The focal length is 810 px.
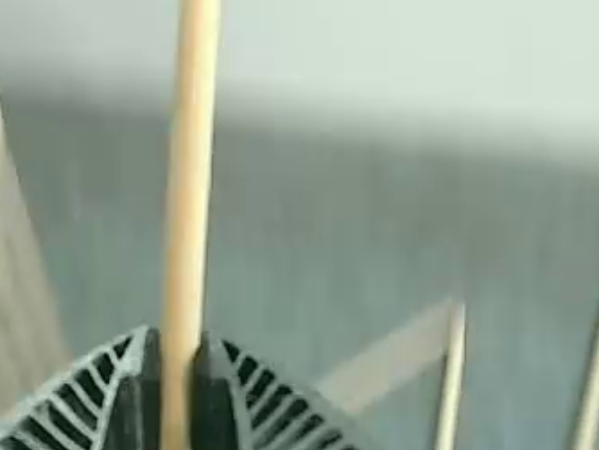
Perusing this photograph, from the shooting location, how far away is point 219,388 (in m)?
0.11

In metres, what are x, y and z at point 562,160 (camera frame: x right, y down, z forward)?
(0.157, -0.039, 0.498)

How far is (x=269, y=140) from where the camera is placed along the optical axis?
0.52 meters

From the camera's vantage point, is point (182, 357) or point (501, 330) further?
point (501, 330)

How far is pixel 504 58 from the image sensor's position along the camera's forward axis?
18.51 inches

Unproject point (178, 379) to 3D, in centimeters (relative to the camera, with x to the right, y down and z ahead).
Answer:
(-1.8, 2.3, 12.2)

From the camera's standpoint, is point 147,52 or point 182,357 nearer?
point 182,357

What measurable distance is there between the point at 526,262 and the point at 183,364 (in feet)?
1.13

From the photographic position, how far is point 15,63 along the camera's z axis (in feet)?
1.70

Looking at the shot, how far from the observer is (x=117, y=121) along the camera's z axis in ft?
1.77

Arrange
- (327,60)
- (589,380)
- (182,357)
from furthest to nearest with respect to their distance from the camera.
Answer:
(327,60) > (589,380) > (182,357)

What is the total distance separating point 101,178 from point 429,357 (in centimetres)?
23.2

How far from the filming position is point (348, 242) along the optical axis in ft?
1.49

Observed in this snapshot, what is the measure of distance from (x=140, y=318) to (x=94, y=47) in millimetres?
190

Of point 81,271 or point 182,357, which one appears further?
point 81,271

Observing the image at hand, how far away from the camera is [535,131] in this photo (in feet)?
1.67

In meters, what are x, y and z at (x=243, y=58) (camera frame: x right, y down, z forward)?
(-0.035, -0.103, 0.495)

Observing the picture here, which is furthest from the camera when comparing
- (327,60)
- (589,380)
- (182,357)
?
(327,60)

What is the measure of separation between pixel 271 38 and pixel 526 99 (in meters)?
0.15

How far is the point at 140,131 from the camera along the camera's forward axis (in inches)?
20.89

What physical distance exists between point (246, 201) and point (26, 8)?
0.18 m

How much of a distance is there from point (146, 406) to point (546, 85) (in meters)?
0.41

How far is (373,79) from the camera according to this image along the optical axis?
19.41 inches
